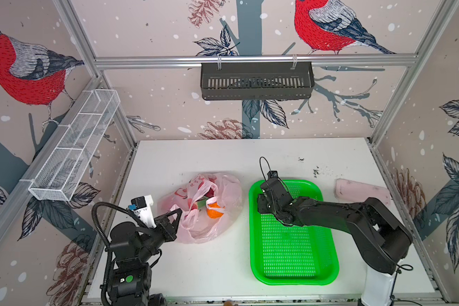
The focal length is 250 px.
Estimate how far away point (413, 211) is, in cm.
100.6
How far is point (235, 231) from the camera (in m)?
0.944
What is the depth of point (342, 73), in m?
1.032
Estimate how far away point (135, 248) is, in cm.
59.4
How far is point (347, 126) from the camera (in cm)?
124.2
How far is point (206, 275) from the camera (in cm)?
85.5
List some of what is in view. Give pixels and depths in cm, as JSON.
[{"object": "white wire mesh shelf", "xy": [89, 121], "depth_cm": 88.9}, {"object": "black hanging wire basket", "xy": [219, 81], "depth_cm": 97.4}]
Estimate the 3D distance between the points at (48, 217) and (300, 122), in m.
1.051
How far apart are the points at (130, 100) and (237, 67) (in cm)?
50.5
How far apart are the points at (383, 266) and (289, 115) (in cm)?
82.6
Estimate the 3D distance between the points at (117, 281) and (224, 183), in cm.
45.0
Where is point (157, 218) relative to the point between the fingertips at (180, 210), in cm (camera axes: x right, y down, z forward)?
-4.5, 0.9, -7.3
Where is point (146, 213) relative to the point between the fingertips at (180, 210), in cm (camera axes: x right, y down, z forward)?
-6.7, -1.0, -9.2
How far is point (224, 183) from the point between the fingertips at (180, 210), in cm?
19.9
